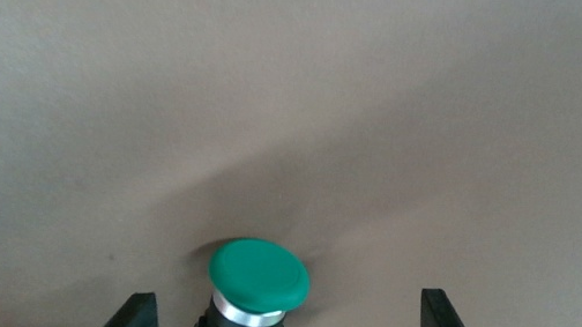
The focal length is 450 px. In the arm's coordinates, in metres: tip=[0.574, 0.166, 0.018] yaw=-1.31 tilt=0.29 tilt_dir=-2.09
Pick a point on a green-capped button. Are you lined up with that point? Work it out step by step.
Green-capped button: at (255, 277)
Spot straight below the gripper: (291, 301)
Gap right in the image ≈ -0.012 m
Gap up in the image ≈ 0.008 m
Image right, in the arm's axes = (cos(yaw), sin(yaw)) = (cos(-1.31), sin(-1.31)) = (0.258, -0.966)
Image up, in the arm's axes = (-sin(yaw), cos(yaw)) = (0.966, 0.258)
Move = gap right * image right + gap up * image up = -0.012 * (0.258, -0.966) + 0.008 * (0.966, 0.258) = (0.005, 0.014) m
Goal = tip + move = (0.574, 0.166) + (0.005, 0.014) = (0.579, 0.180) m
Length of the move = sqrt(0.005^2 + 0.014^2) = 0.015 m
Lined up (within 0.02 m)? 0.015 < 0.02, so yes
